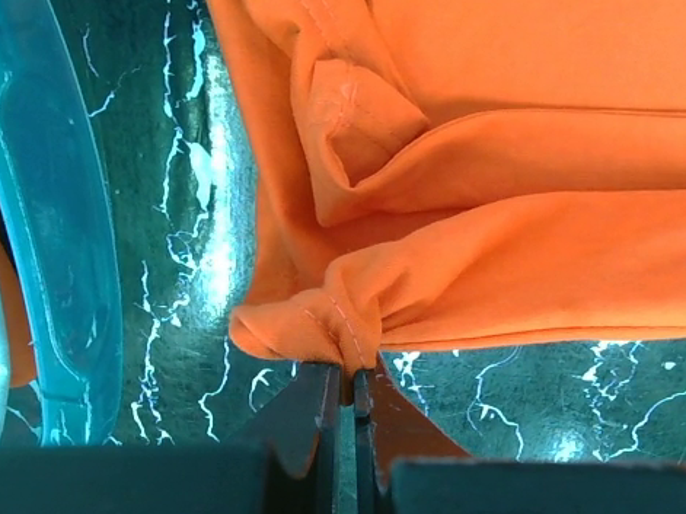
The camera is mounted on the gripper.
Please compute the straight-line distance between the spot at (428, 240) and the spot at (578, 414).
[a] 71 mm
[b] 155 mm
b
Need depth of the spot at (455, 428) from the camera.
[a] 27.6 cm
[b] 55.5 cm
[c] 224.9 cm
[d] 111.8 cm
a
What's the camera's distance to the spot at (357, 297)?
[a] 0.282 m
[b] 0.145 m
b
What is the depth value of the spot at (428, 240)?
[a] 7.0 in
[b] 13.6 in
a
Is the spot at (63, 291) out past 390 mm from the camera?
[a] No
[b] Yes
a
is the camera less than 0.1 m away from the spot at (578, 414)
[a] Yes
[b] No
b
